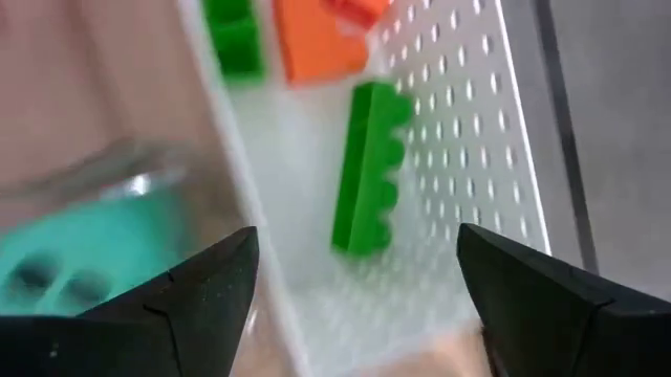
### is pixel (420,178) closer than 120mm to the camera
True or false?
false

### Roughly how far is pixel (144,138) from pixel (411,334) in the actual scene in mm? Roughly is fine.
It's about 209mm.

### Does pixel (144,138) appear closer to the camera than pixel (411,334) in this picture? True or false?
false

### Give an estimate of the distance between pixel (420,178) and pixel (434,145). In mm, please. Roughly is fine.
Somewhere around 38mm.

